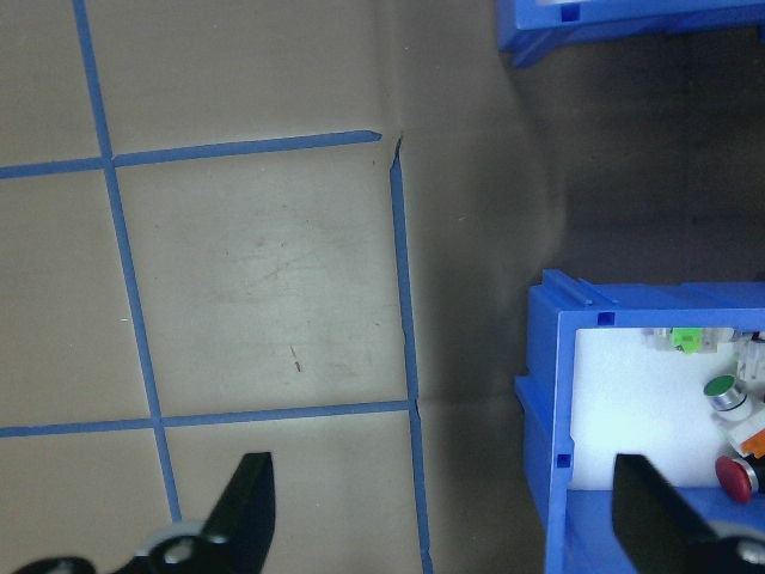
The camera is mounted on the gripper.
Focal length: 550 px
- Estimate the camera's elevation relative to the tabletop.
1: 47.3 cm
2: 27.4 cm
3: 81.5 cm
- 1: 47.3 cm
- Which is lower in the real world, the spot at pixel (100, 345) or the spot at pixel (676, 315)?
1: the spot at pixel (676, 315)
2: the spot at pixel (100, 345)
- 2: the spot at pixel (100, 345)
